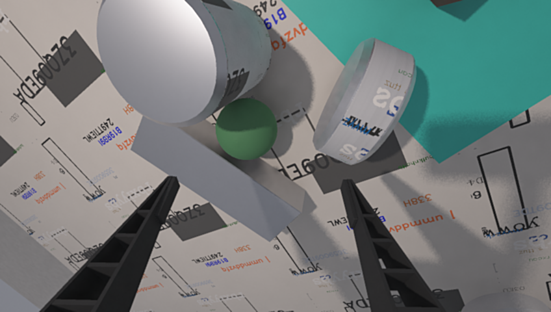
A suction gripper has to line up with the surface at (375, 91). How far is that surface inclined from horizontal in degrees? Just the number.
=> 26
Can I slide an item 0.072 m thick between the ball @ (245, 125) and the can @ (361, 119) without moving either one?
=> no
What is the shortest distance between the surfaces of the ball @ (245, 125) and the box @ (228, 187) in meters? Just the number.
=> 0.006
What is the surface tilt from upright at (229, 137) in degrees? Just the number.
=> 77
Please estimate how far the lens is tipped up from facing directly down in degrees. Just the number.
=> 29
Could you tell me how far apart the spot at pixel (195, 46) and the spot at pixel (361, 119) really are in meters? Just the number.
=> 0.096
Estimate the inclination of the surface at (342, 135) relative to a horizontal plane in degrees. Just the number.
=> 16
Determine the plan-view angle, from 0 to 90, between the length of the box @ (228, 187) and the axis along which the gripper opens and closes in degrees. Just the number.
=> 34
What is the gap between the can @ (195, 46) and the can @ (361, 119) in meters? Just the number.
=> 0.060
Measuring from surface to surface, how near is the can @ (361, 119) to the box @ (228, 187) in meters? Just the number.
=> 0.068
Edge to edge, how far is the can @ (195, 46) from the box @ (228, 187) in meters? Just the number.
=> 0.041
